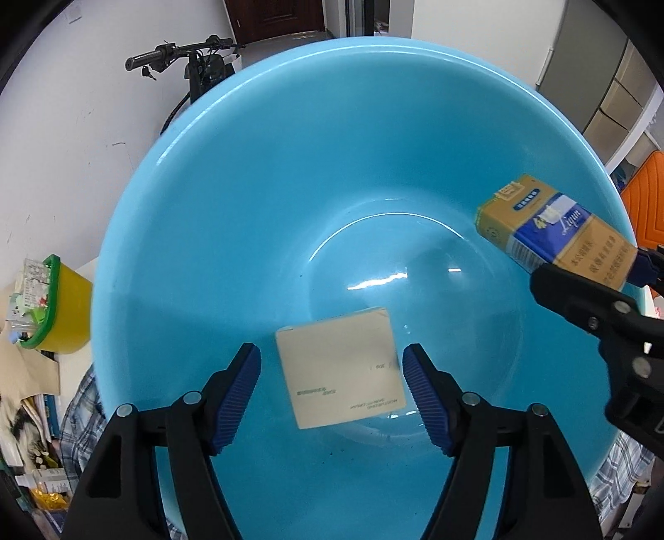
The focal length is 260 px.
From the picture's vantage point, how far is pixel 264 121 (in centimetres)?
10.1

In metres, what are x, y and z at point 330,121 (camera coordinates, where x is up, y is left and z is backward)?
(0.087, 0.001, -0.121)

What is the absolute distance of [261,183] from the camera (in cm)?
12.6

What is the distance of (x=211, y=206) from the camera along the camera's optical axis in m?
0.109

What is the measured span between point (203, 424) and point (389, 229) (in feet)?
0.568

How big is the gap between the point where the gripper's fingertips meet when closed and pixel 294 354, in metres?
0.022

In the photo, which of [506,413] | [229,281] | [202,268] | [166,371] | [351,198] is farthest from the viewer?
[351,198]

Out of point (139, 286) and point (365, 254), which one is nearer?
point (139, 286)

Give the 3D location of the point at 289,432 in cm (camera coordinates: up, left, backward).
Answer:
(-10.4, 2.9, -15.1)

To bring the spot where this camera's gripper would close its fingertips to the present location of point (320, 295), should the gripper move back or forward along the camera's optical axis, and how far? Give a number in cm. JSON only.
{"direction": "forward", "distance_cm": 5.5}

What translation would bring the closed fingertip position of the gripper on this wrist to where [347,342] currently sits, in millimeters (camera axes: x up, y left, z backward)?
(1, -9, -6)

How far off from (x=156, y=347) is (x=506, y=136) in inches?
9.01

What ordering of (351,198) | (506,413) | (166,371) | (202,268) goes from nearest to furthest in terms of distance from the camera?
(506,413)
(166,371)
(202,268)
(351,198)

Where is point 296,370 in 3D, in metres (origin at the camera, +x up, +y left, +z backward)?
(-0.050, 0.019, -0.134)

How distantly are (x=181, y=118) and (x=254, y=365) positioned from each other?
4.49 inches

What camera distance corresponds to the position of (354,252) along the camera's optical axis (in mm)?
188

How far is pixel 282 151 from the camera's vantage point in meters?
0.121

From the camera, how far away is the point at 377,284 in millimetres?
190

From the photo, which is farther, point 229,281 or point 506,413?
point 229,281

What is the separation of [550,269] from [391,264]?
5.01 inches

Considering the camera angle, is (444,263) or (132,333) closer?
(132,333)

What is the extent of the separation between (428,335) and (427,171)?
0.124 m

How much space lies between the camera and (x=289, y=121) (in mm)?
109

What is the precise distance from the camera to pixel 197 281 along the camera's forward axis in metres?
0.116

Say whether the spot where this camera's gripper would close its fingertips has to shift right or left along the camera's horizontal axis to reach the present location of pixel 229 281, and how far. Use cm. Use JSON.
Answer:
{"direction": "left", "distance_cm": 5.8}

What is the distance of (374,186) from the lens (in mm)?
177
